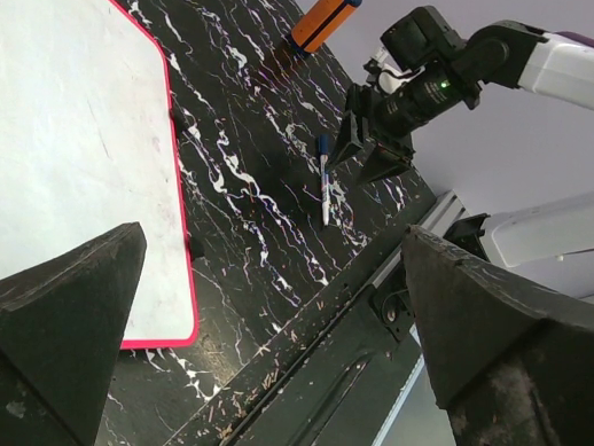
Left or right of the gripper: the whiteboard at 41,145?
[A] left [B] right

[A] left

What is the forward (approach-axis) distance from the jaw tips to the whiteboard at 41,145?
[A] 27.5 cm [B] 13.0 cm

[B] 13.0 cm

